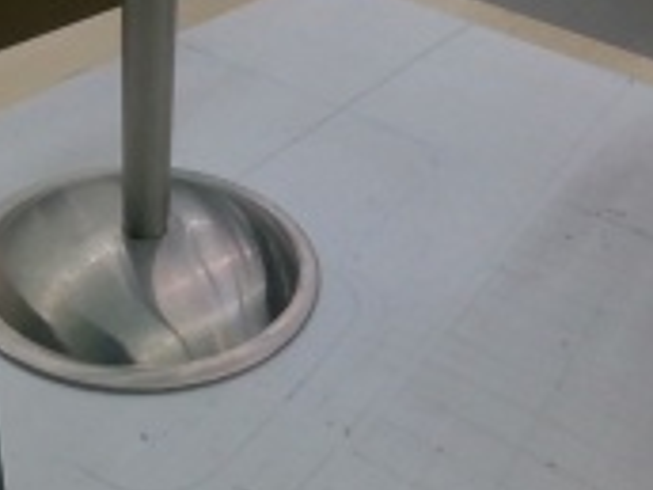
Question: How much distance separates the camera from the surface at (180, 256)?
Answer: The depth is 344 mm.

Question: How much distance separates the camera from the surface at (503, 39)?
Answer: The depth is 614 mm.

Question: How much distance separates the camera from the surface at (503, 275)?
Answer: The depth is 381 mm.

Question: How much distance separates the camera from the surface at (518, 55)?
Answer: The depth is 597 mm.

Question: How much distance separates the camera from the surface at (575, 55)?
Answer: The depth is 652 mm.

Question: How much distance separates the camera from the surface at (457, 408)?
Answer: The depth is 309 mm.

